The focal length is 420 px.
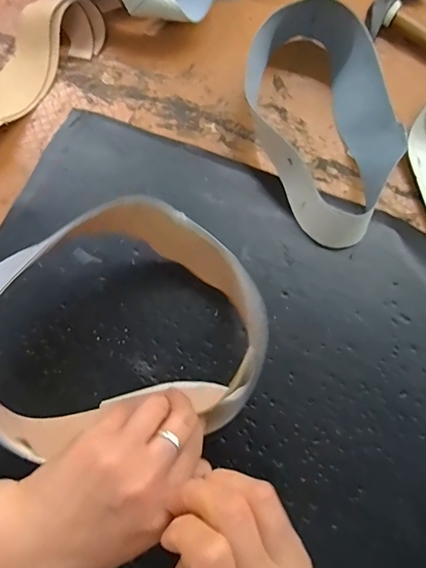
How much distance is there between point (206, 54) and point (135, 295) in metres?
0.284

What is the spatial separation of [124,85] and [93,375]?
29.9 centimetres

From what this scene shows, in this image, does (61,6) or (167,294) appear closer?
(167,294)

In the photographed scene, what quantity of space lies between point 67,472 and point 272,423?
15.3 cm

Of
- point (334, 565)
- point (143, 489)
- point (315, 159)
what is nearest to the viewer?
point (143, 489)

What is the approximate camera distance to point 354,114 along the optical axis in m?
0.416

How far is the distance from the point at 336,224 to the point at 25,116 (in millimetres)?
322

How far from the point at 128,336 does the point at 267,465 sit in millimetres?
142

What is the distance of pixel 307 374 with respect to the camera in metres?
0.337

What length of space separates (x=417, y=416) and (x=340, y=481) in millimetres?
77

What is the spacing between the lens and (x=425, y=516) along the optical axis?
312 millimetres

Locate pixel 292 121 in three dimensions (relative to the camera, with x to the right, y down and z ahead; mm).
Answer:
(82, -166, 426)

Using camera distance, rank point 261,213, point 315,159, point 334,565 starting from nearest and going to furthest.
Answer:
point 334,565, point 261,213, point 315,159

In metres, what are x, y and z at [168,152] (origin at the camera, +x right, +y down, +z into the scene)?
(-0.042, -0.124, 0.387)

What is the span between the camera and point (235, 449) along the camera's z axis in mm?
316

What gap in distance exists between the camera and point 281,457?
0.317 meters

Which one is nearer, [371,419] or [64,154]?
[371,419]

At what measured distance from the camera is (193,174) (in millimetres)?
382

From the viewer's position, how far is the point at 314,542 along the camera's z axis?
0.994ft

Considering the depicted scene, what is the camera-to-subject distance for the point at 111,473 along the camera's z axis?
0.233 metres

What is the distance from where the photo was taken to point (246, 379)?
288 mm

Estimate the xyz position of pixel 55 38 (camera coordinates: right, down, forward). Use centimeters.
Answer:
(-16.5, -25.8, 42.1)

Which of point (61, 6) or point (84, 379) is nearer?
point (84, 379)
